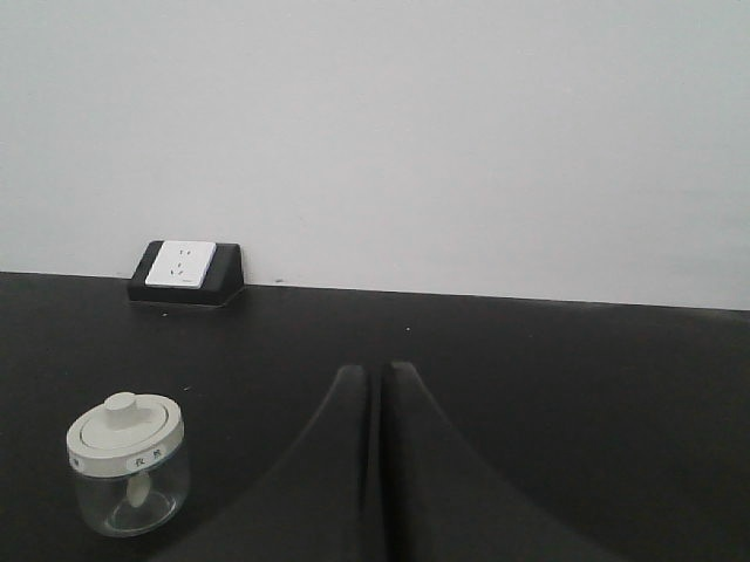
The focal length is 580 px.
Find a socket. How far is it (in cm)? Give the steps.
Position in the image: (185, 271)
Edges: (135, 270), (243, 275)
Span in the image = sqrt((243 - 135)^2 + (275 - 270)^2) = 108 px
Physical span ≈ 15.9 cm
Depth = focal length * physical span / span in the image = 580 * 15.9 / 108 = 85.4 cm
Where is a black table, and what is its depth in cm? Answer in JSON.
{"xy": [586, 386], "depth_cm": 64.1}
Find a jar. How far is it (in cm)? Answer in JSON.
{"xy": [127, 464], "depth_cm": 41.1}
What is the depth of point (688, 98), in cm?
75.0
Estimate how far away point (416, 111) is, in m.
0.80
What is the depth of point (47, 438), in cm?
56.8
